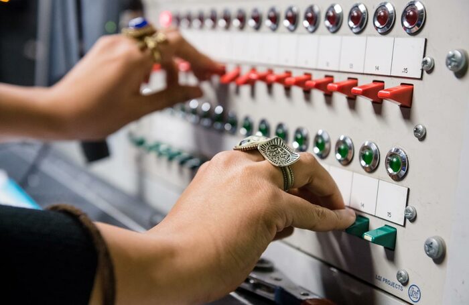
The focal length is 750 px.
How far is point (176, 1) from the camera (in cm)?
85.9
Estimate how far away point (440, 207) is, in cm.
54.7
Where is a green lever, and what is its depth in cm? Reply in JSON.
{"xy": [382, 236], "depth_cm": 57.1}
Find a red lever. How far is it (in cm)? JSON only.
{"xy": [398, 94], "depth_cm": 55.8}
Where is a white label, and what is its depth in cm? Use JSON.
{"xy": [391, 202], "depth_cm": 58.4}
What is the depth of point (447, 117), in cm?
54.0
